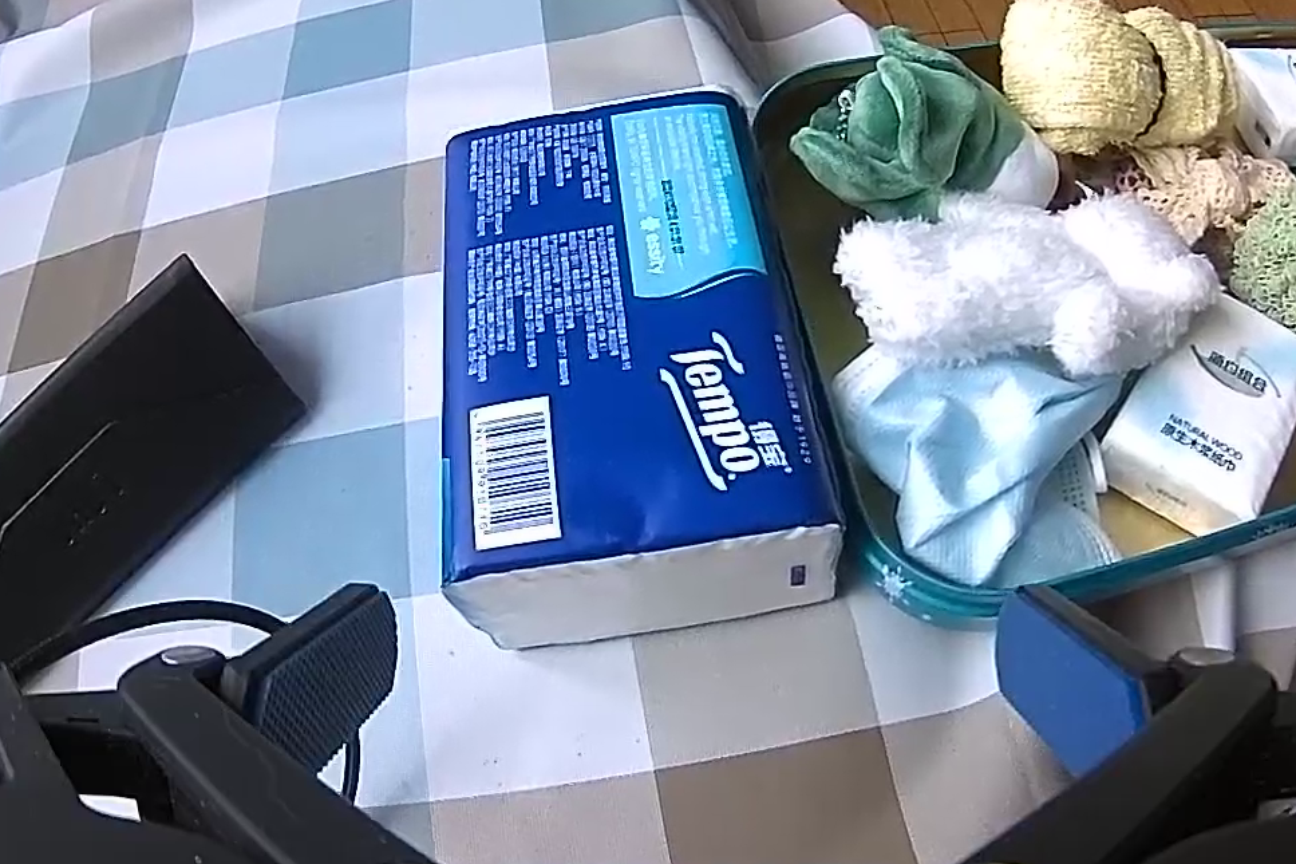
### Which way must the white fluffy toy at pixel (1015, 283) move to reach the blue Tempo tissue pack at pixel (627, 363), left or right?
Left

### Toward the blue Tempo tissue pack at pixel (627, 363): must the green plush at pixel (895, 135) shift left or right in the frame?
Left

### Direction check: does moving the green plush at pixel (895, 135) to the yellow towel roll at pixel (1095, 75) mean going left or right in the image?
Right

### answer left or right: which way must the light blue cloth at pixel (961, 444) move to be horizontally centred in the image?
Left

